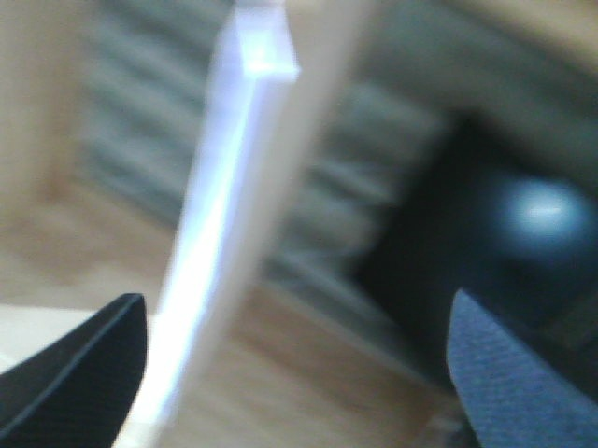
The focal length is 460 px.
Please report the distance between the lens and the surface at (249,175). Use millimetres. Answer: About 246 mm.
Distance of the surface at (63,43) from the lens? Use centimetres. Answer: About 54.1 cm.
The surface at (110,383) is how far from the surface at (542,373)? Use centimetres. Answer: About 8.4 cm.
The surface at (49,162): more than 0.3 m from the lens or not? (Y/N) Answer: Y.
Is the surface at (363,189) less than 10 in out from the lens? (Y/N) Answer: N.
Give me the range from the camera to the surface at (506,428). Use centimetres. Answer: About 9.3 cm.
